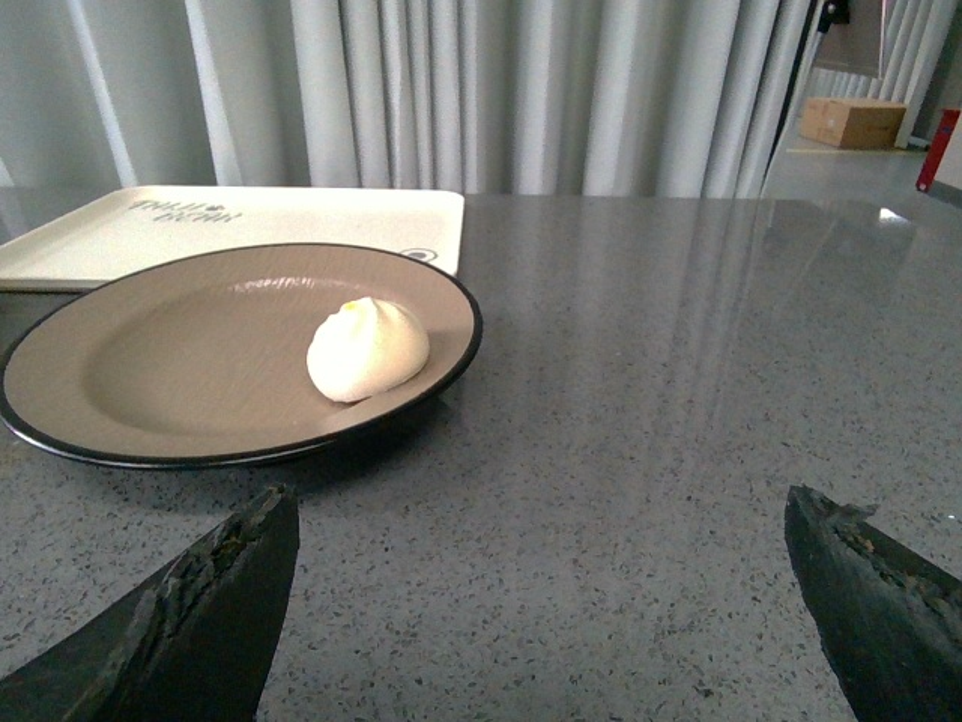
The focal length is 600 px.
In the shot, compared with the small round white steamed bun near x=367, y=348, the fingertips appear lower.
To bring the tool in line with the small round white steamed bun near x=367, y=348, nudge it left.
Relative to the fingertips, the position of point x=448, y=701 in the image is lower.
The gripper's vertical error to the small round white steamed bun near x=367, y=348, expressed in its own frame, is 5.2 cm down.
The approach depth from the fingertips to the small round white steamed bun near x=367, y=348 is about 15.1 cm.
